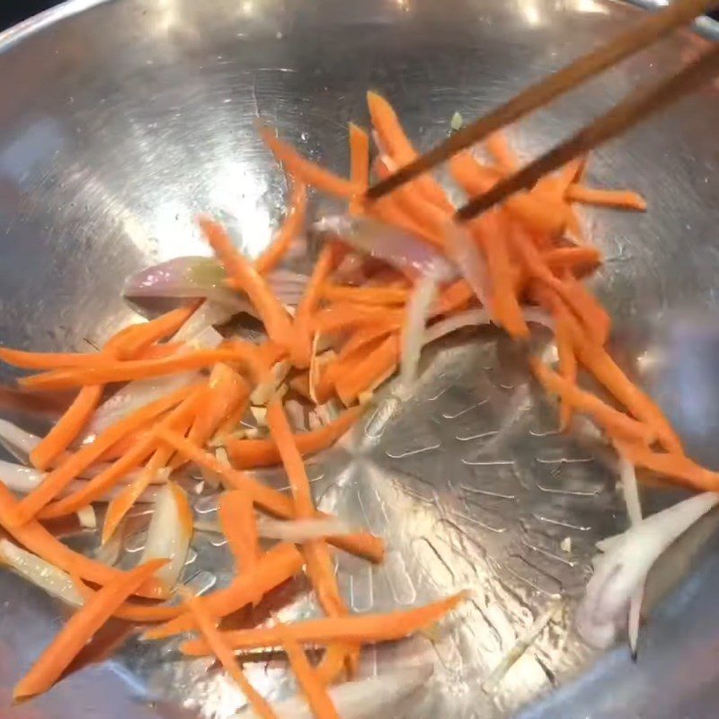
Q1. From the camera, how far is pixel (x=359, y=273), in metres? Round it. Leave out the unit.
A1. 0.34

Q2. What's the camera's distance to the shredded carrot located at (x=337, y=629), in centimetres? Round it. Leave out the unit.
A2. 28

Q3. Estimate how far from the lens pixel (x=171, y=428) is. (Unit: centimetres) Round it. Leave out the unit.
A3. 31

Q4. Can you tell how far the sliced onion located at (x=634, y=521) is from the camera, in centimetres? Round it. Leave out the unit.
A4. 30

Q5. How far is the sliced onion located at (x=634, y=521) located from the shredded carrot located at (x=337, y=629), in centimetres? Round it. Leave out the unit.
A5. 7

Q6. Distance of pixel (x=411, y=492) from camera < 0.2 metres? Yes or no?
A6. No

